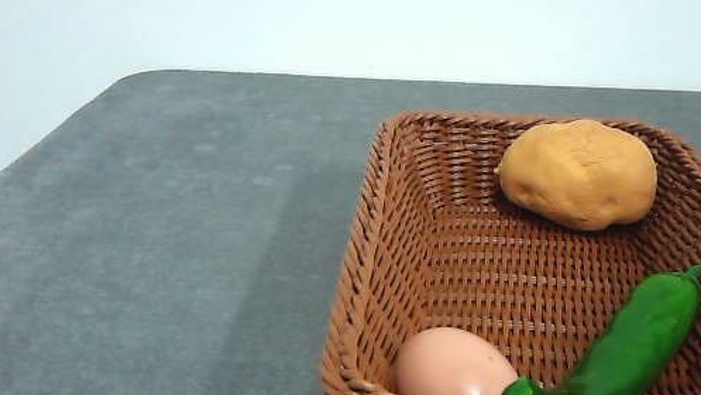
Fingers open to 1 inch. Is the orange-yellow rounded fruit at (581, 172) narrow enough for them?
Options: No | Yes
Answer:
No
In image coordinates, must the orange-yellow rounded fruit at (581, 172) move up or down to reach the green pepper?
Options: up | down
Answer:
down
